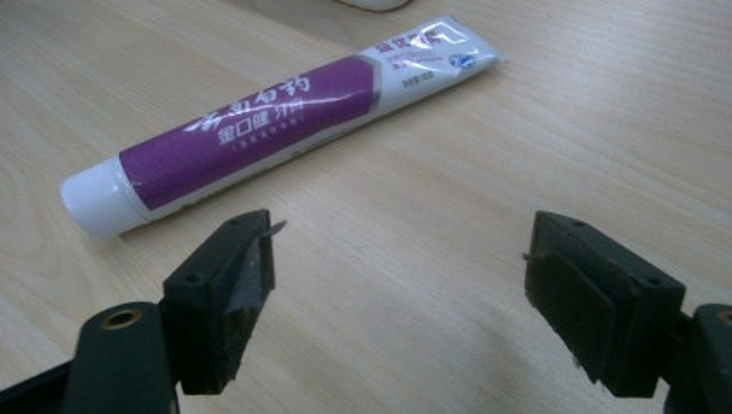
- Tell me how wide the toothpaste tube is. (Unit: centimeters) Round it. Reply in plain English.
- Around 3 centimetres across.
- What size is the toothpaste tube along its longest edge? (Unit: centimeters) Round it. Reply in plain English.
- Probably 19 centimetres.
